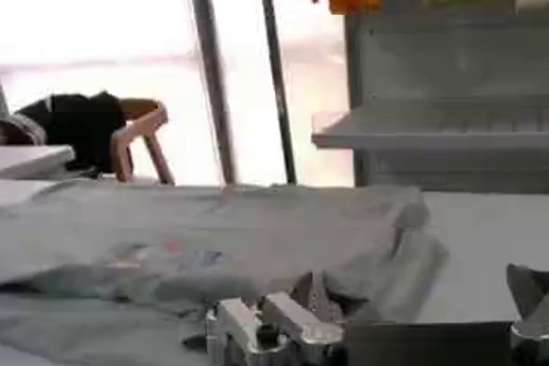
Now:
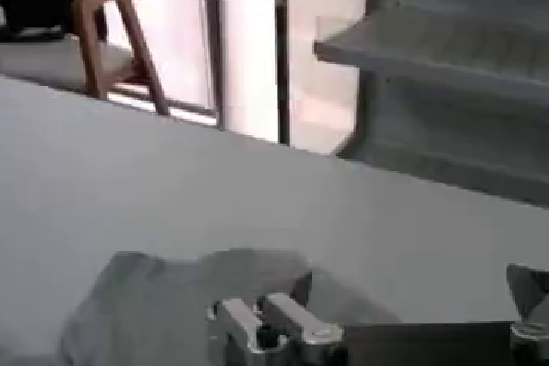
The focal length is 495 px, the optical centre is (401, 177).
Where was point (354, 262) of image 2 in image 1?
[355, 232]
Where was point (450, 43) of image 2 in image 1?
[421, 118]
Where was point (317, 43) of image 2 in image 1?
[314, 135]
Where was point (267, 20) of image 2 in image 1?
[271, 131]
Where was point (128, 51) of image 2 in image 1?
[153, 177]
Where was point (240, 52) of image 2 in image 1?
[249, 164]
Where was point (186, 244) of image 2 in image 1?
[248, 239]
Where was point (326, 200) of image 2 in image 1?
[333, 208]
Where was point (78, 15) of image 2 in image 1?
[114, 152]
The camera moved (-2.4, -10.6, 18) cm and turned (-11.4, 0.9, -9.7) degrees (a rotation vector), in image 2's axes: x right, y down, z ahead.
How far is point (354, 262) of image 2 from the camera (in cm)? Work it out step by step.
In image 1: (355, 232)
Lens distortion: small
Corrected for the turn = (355, 232) rotated by (11.4, -0.9, 9.7) degrees = (347, 124)
Parallax in y = 124 - 262 = -138 px
Pixels from centre = 124 - 177 = -53 px
Depth = (focal length · move down - pixels from centre · move ahead) / parallax = (495 · (-10.6) - (-53) · 18) / (-138) = (-5247 - (-954)) / (-138) = -4293 / (-138) = 31.1 cm
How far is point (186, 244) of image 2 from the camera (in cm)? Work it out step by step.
In image 1: (248, 239)
Lens distortion: small
Corrected for the turn = (248, 239) rotated by (11.4, -0.9, 9.7) degrees = (239, 113)
Parallax in y = 113 - 244 = -131 px
Pixels from centre = 113 - 177 = -64 px
Depth = (focal length · move down - pixels from centre · move ahead) / parallax = (495 · (-10.6) - (-64) · 18) / (-131) = (-5247 - (-1152)) / (-131) = -4095 / (-131) = 31.3 cm
